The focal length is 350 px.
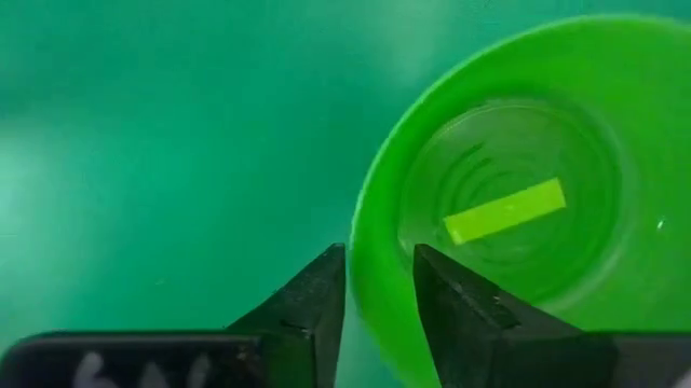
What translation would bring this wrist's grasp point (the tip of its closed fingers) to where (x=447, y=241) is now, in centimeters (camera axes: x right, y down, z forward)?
(3.3, 0.0, 4.2)

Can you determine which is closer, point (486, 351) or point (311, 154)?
point (486, 351)

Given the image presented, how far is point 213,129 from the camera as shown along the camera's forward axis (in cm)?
14.4

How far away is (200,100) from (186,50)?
0.020 metres

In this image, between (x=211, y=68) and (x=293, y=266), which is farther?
(x=293, y=266)

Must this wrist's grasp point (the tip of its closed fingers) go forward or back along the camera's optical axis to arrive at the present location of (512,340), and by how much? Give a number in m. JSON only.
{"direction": "back", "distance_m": 0.055}

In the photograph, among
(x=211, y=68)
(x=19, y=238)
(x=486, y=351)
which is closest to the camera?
(x=486, y=351)

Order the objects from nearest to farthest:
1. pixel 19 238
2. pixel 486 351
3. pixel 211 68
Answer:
pixel 486 351, pixel 211 68, pixel 19 238

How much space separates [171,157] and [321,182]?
64mm

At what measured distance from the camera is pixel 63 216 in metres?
0.155

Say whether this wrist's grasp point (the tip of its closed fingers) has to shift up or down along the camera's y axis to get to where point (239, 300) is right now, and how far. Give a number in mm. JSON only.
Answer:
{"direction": "down", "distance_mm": 29}

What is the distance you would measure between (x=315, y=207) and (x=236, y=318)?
0.068 m

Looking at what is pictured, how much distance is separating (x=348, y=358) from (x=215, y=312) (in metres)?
0.069

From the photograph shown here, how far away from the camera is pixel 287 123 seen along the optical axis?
14.3cm

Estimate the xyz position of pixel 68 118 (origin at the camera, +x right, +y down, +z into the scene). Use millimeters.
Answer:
(-116, -33, 143)

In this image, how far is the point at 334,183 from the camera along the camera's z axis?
0.149m

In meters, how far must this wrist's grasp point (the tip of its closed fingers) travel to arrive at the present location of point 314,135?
0.061

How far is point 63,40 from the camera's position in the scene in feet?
0.444

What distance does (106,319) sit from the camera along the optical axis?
0.553ft

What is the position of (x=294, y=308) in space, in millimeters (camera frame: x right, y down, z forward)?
(-10, 21, 65)

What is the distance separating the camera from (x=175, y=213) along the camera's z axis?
15.4cm

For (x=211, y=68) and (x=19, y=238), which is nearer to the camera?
(x=211, y=68)

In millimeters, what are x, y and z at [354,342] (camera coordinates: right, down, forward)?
(3, 71, 171)

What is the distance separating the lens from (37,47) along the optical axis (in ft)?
0.447

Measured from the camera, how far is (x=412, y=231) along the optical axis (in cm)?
15.0

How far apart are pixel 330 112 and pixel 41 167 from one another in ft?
0.418

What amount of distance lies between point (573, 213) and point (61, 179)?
0.220 metres
